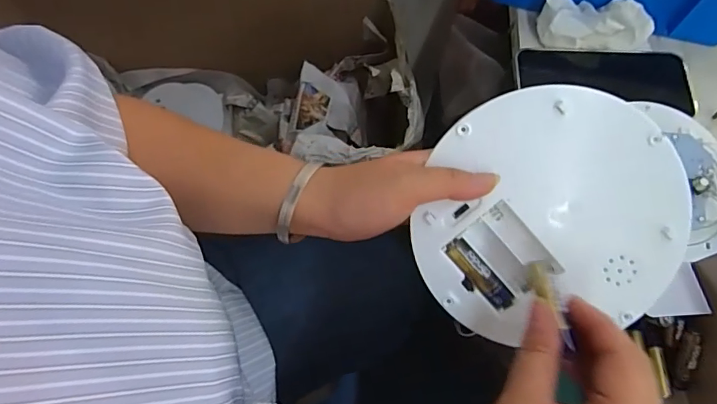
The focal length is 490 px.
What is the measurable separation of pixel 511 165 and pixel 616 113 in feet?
0.198

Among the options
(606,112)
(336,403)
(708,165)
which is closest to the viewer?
(606,112)

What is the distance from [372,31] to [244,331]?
53.9 centimetres

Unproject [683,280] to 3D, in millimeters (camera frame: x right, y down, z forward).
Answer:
(223, 54, 326)

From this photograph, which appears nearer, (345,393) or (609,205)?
(609,205)

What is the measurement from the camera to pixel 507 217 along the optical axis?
0.944 feet

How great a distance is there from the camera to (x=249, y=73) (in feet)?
3.088

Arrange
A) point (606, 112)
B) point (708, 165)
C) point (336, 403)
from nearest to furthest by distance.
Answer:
1. point (606, 112)
2. point (708, 165)
3. point (336, 403)

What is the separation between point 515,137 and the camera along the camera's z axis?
270mm

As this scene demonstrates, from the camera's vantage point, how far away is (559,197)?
272 mm

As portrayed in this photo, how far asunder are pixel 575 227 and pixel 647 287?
0.054m

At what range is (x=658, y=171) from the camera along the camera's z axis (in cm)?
26.1

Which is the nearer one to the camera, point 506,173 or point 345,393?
point 506,173

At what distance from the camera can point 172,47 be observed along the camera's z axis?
88.7 centimetres

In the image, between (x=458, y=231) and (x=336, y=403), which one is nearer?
(x=458, y=231)

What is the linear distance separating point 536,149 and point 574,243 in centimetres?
5.9

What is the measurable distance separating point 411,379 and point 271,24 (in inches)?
29.85

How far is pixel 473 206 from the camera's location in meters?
0.281

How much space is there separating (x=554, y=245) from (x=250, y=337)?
242 mm

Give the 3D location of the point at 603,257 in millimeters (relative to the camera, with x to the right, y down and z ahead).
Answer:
(140, 32, 274)

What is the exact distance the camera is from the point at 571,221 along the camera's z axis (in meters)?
0.273

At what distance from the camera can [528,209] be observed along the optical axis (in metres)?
0.277

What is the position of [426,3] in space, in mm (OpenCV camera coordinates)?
(108, -315, 780)
